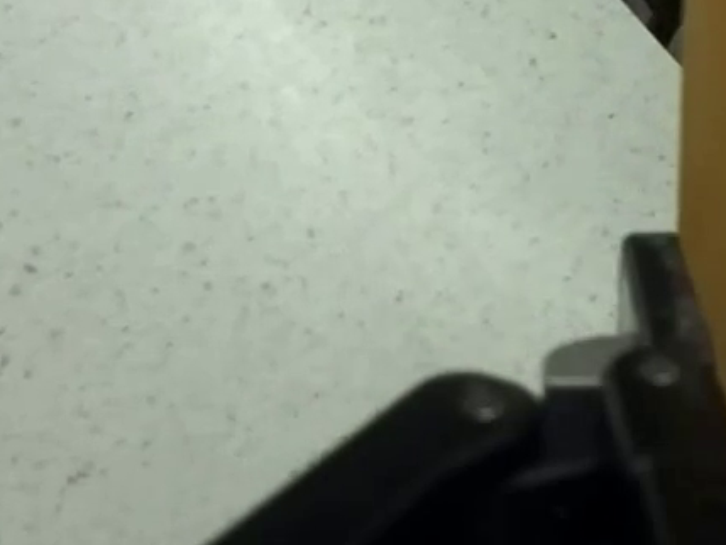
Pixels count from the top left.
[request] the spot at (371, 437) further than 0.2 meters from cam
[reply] No.
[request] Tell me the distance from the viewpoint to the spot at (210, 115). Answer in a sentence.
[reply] The spot at (210, 115) sits about 0.31 meters away.
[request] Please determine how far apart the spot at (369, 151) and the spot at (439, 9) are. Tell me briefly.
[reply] Roughly 0.05 meters.
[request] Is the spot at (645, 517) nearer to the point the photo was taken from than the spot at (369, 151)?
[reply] Yes.
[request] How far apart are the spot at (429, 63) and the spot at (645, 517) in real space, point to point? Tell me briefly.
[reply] Roughly 0.23 meters in a straight line.
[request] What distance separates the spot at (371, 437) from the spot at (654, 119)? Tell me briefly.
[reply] About 0.22 meters, straight-line.
